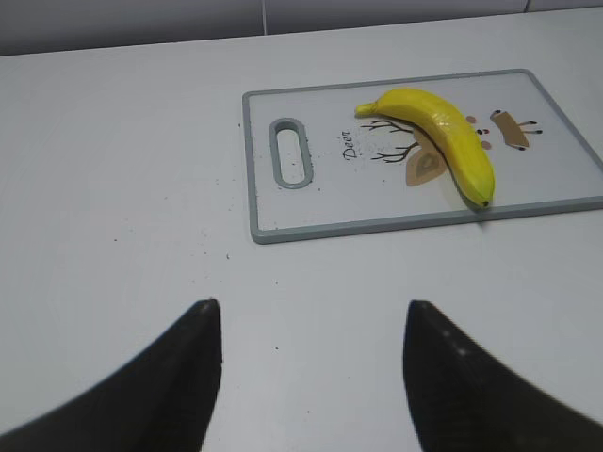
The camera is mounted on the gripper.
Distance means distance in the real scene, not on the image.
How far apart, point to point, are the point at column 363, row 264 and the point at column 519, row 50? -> Estimated: 415 millimetres.
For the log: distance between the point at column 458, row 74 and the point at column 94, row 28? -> The distance is about 511 millimetres.
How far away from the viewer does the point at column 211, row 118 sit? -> It's 543 millimetres away.
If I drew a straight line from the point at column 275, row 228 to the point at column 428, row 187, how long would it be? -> Just about 158 millimetres.
